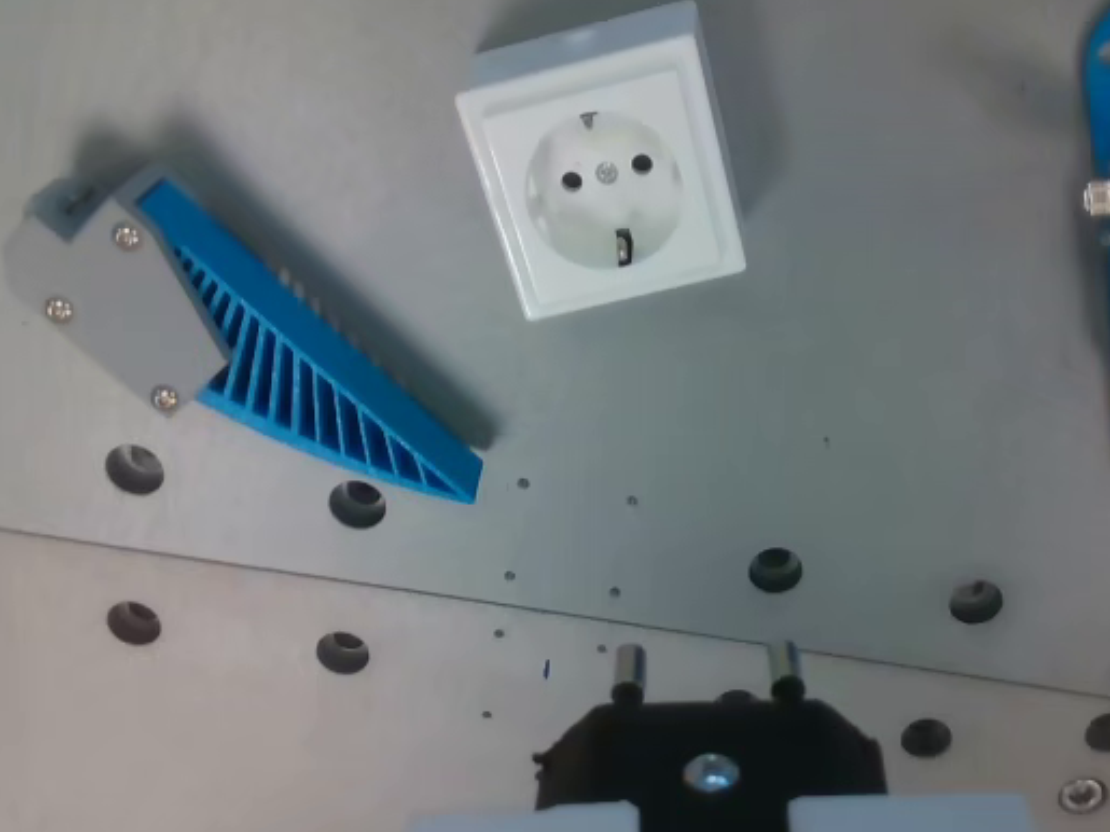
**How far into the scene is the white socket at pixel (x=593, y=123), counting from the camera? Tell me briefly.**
Roughly 0.323 meters from the viewpoint.

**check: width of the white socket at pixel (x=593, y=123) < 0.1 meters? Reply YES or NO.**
YES.

